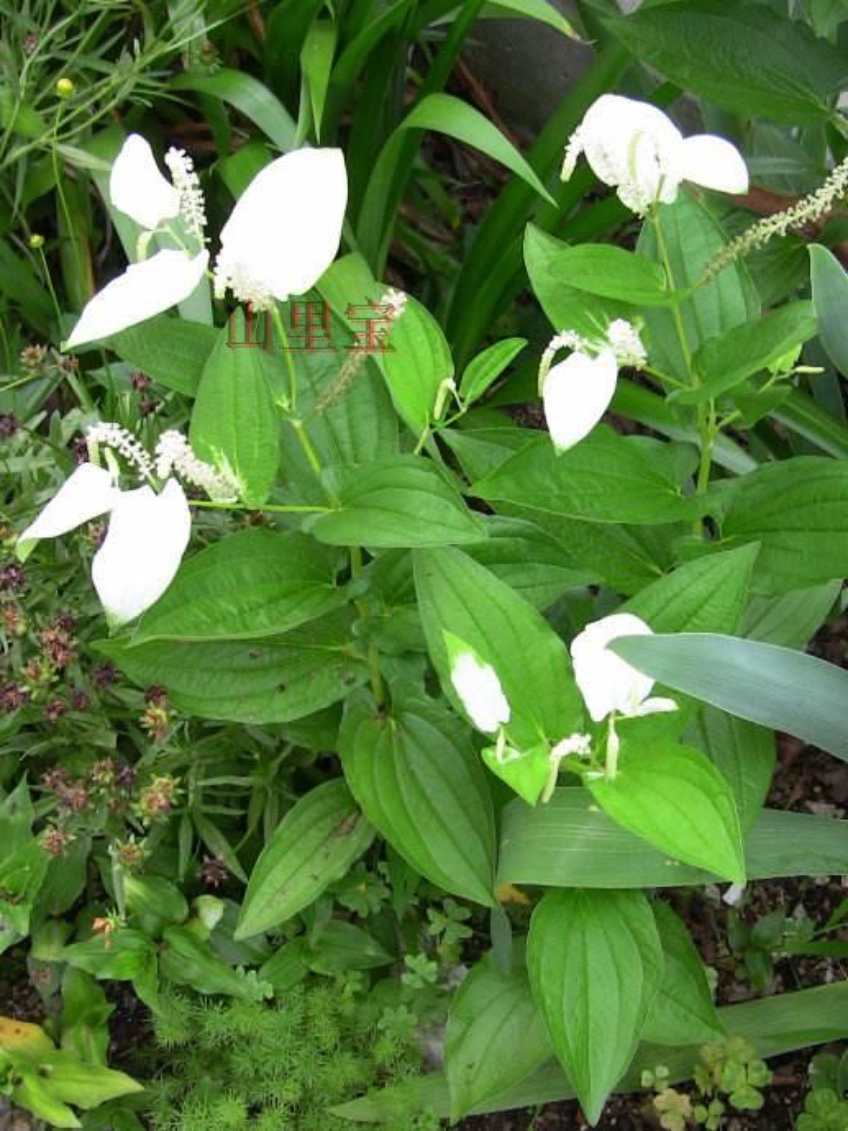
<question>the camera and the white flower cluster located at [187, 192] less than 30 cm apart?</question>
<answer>no</answer>
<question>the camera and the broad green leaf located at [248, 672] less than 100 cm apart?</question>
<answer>yes</answer>
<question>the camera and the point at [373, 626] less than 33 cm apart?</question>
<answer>no</answer>
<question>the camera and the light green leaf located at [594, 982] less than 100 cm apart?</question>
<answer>yes</answer>
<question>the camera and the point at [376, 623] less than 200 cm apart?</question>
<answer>yes</answer>
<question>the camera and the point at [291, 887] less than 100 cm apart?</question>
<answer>yes</answer>
